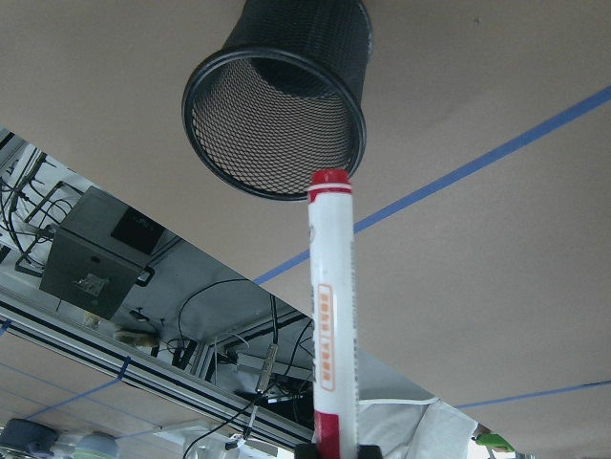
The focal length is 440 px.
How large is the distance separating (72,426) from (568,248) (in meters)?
1.563

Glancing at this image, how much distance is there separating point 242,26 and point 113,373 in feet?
3.036

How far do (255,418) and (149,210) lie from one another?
0.861 meters

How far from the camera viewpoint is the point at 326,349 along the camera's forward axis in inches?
5.24

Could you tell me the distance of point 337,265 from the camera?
0.133 metres

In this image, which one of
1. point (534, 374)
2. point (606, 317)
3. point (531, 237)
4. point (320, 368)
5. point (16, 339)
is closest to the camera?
point (320, 368)

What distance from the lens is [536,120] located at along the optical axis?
0.988 ft

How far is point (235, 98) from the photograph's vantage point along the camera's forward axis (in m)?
0.274

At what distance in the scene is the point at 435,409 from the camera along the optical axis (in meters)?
0.954

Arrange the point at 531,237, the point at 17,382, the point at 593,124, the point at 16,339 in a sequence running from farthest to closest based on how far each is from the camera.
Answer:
the point at 17,382 → the point at 16,339 → the point at 531,237 → the point at 593,124

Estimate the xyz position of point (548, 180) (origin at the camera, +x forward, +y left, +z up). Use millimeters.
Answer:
(336, -185, 39)

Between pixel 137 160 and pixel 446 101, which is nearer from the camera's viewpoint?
pixel 446 101

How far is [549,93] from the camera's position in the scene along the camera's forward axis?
285 mm

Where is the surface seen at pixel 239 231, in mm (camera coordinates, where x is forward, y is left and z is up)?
(448, 67, 0)

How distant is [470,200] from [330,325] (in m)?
0.271

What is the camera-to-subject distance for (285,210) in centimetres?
41.4

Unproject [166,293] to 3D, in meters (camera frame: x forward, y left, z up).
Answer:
(2.148, 0.673, -0.298)

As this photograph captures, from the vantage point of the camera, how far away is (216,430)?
111.6cm

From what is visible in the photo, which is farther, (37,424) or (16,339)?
(37,424)

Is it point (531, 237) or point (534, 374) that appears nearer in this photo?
point (531, 237)

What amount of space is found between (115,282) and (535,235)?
1535 millimetres

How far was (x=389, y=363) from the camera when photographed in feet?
2.020

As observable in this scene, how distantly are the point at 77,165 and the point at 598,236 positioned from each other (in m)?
0.464
